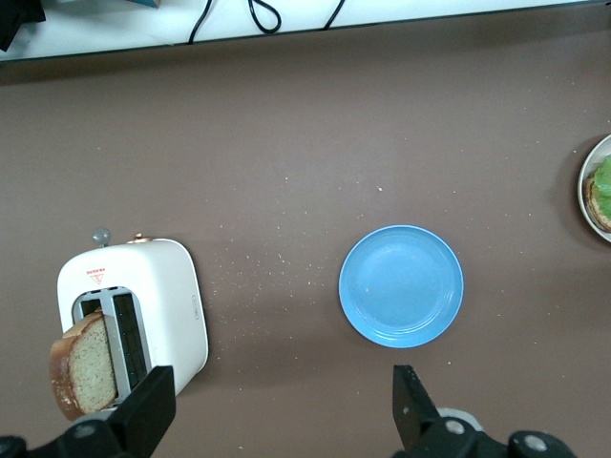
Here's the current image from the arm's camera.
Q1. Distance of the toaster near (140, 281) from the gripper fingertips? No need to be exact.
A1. 355 millimetres.

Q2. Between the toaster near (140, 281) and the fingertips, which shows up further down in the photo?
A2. The fingertips.

